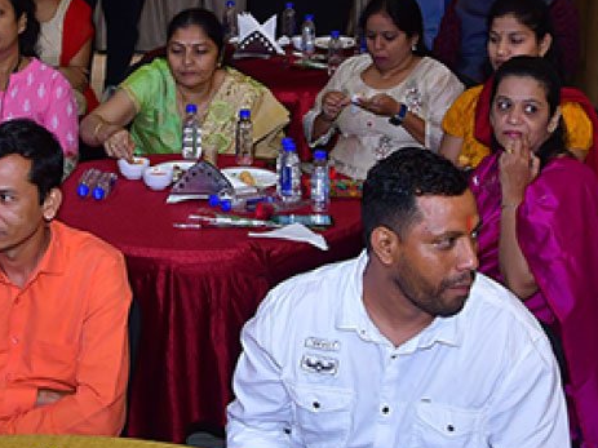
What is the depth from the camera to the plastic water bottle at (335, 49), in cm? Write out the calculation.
Opposite edges: (335, 32), (332, 72)
Actual span across the view: about 15.7 cm
Apparent span = sqrt((335 - 332)^2 + (72 - 32)^2) = 40 px
Focal length: about 1600 px
Distance = focal length * actual span / apparent span = 1600 * 15.7 / 40 = 628.0 cm
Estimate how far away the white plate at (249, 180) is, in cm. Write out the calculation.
Opposite edges: (225, 176), (277, 175)
Actual span across the view: about 14.5 cm
Apparent span = sqrt((277 - 225)^2 + (176 - 175)^2) = 52 px
Distance = focal length * actual span / apparent span = 1600 * 14.5 / 52 = 446.2 cm
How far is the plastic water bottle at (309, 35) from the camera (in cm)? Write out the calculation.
Opposite edges: (308, 14), (308, 56)
Actual span across the view: about 16.4 cm
Apparent span = 56 - 14 = 42 px
Distance = focal length * actual span / apparent span = 1600 * 16.4 / 42 = 624.8 cm
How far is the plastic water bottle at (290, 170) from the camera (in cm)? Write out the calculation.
Opposite edges: (288, 136), (288, 203)
Actual span across the view: about 18.4 cm
Apparent span = 203 - 136 = 67 px
Distance = focal length * actual span / apparent span = 1600 * 18.4 / 67 = 439.4 cm
